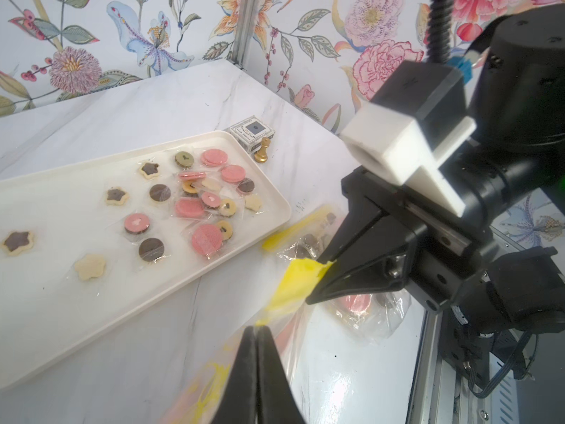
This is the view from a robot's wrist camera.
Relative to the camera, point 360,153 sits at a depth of 12.6cm.
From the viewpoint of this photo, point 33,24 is 32.2cm away.
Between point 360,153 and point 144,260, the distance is 28.2cm.
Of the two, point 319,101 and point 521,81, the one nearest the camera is point 521,81.
